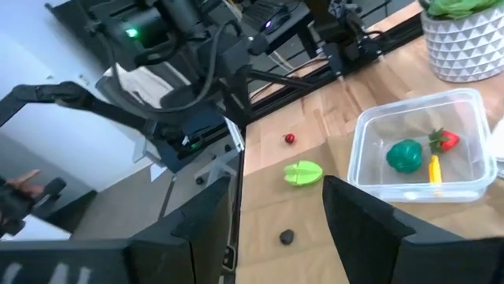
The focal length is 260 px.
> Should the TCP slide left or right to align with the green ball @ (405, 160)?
Right for the green ball @ (405, 160).
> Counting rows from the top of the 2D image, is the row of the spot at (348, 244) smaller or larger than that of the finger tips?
The row number is larger for the spot at (348, 244).
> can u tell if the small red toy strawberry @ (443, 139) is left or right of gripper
Right, judging by the image.
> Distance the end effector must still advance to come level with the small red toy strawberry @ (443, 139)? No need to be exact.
About 26 cm, forward only.
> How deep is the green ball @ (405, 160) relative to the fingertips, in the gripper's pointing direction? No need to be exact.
Around 25 cm forward.
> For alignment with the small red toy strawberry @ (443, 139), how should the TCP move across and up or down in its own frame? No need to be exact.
It's 27 cm right and 7 cm down in the gripper's frame.
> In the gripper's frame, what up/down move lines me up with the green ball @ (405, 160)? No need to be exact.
The TCP, moving up or down in the gripper frame to center on the green ball @ (405, 160), needs to go 10 cm down.
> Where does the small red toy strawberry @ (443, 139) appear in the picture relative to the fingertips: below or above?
In the picture, the small red toy strawberry @ (443, 139) is above the fingertips.
